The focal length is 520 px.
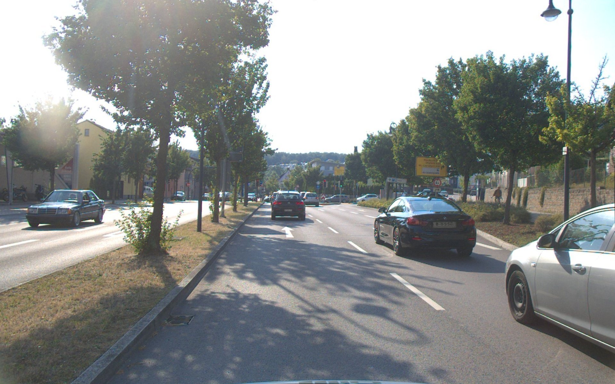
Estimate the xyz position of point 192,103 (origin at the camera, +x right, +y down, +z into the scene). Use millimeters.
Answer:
(-2352, -1587, 10108)

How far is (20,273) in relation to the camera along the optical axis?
9053mm

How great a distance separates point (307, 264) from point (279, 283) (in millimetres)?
2282

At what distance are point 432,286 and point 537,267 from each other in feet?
9.37

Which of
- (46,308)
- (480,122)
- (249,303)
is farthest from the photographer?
(480,122)

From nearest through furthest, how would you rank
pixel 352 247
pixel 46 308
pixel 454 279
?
pixel 46 308 < pixel 454 279 < pixel 352 247

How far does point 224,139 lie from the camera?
20.8 m

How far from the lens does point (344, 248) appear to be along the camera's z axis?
13.8 meters

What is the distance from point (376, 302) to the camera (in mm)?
7180

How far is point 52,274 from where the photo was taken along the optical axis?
816 centimetres

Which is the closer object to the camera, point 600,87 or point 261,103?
point 600,87

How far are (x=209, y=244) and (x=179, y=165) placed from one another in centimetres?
6728

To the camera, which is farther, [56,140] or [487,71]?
[56,140]

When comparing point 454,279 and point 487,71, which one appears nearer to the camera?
point 454,279

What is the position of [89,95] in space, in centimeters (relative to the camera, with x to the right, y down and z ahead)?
(-390, -156, 906)

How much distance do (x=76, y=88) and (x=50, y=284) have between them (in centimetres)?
294

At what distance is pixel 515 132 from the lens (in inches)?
877

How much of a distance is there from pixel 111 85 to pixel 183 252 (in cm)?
386

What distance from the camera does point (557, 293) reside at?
5332 mm

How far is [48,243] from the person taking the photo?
14.2 meters

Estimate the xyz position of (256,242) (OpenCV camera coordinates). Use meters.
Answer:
(-1.62, 1.49, 14.99)

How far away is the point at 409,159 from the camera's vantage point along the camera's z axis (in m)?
41.0

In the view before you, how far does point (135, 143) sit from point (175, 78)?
47.9m
